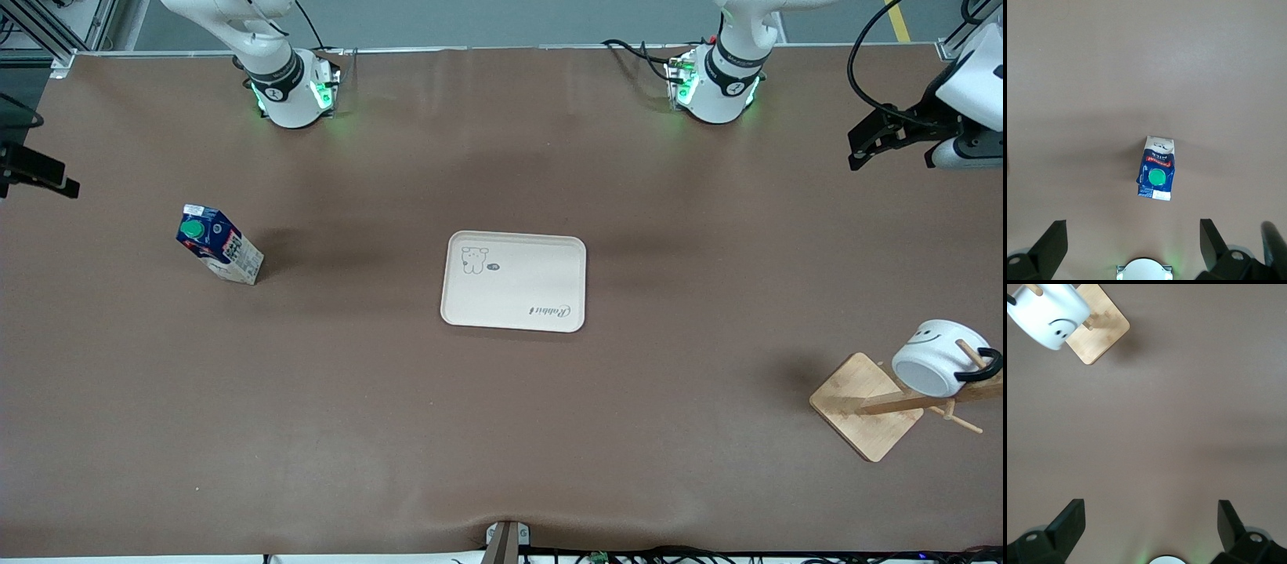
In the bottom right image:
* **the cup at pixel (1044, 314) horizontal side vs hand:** left
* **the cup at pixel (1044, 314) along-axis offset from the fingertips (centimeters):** 16.7
